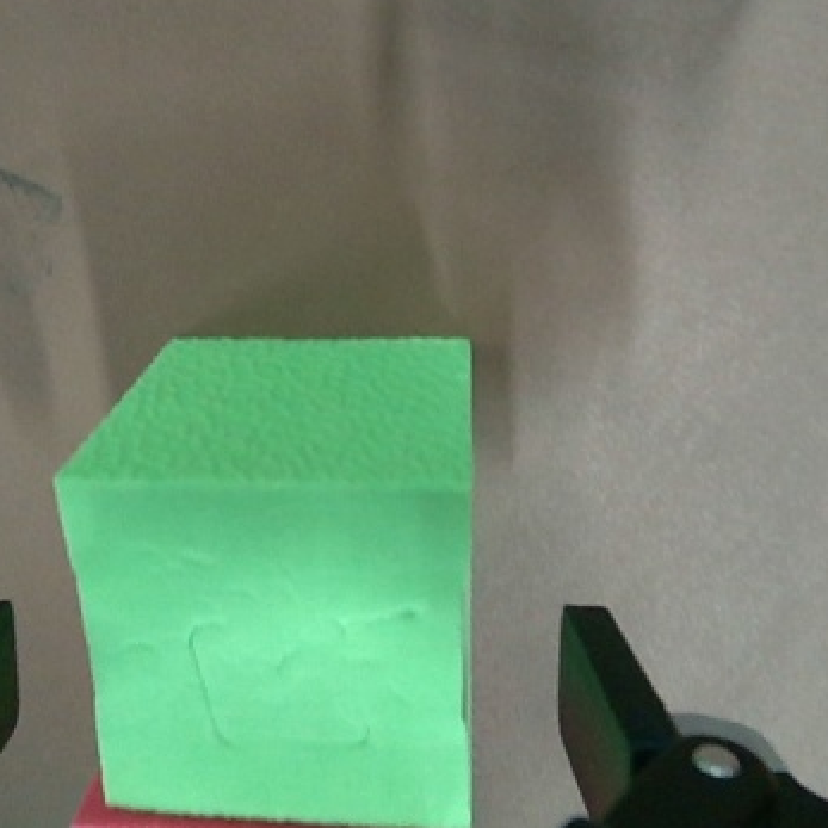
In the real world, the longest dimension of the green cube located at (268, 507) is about 8 cm.
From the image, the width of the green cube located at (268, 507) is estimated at 6 cm.
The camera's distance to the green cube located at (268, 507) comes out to 13 cm.
